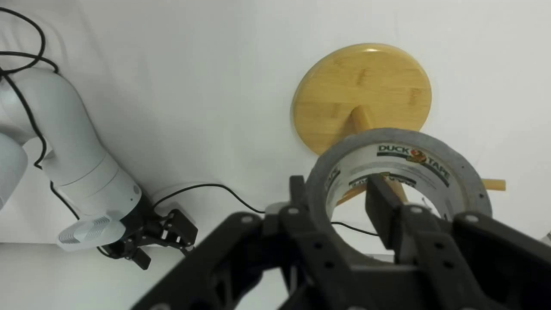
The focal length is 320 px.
If I'm looking through this camera, how far away is the roll seen at 472,184?
(A) 3.1 inches
(B) 1.6 inches
(C) 11.6 inches
(D) 6.0 inches
Answer: D
Is it the spot at pixel 336,65 or the spot at pixel 314,227 that's closer to the camera?
(A) the spot at pixel 336,65
(B) the spot at pixel 314,227
Answer: B
depth of the spot at pixel 92,30
(A) 6.5 inches
(B) 13.1 inches
Answer: B
Give the depth of the spot at pixel 527,103 relative to the camera.
(A) 35.8 inches
(B) 10.0 inches
(C) 15.3 inches
(D) 23.4 inches
Answer: C
Distance, the roll seen at 472,184 to the spot at pixel 527,103?
(A) 12.9 inches
(B) 7.4 inches
Answer: A
What's the spatial distance between the spot at pixel 458,99 and the spot at pixel 336,65?
(A) 65.0 inches
(B) 30.1 inches
(C) 6.5 inches
(D) 13.9 inches
Answer: C
From where the camera is, is the spot at pixel 280,266 the more distant one compared to the spot at pixel 184,38?
(A) No
(B) Yes
Answer: A
How far is the spot at pixel 314,227 to the spot at pixel 184,38?
(A) 11.6 inches
(B) 25.1 inches
Answer: A
